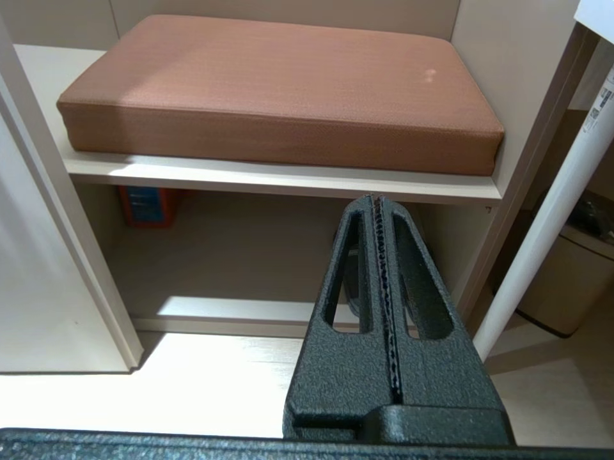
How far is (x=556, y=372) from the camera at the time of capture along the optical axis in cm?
86.6

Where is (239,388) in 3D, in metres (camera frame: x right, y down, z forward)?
(-0.134, 0.319, 0.832)

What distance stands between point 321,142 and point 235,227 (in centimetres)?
49.1

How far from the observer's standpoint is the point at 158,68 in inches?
27.78

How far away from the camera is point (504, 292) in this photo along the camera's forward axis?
672 mm

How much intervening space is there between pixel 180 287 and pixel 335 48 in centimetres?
61.2

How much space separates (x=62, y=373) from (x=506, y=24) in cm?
104.0

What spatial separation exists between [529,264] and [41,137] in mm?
707

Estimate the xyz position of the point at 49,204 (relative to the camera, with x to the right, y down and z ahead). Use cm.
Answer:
(-34.6, -3.4, 57.3)

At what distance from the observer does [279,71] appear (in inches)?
28.39

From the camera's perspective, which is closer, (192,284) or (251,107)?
(251,107)

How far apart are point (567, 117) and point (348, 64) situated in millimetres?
387

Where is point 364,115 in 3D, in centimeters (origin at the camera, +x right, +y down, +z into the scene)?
(9.0, -17.5, 62.7)

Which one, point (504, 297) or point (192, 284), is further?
point (192, 284)

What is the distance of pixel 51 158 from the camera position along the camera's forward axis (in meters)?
0.557

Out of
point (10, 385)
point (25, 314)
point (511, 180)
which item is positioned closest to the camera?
point (511, 180)

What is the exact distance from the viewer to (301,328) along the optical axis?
2.928 ft

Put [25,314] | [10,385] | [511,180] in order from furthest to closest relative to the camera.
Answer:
1. [10,385]
2. [25,314]
3. [511,180]

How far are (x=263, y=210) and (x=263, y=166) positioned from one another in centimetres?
45.6

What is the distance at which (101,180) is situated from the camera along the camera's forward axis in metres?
0.653

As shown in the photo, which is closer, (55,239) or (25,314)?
(55,239)

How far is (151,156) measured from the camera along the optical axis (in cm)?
68.0

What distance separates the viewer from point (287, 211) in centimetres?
111.9
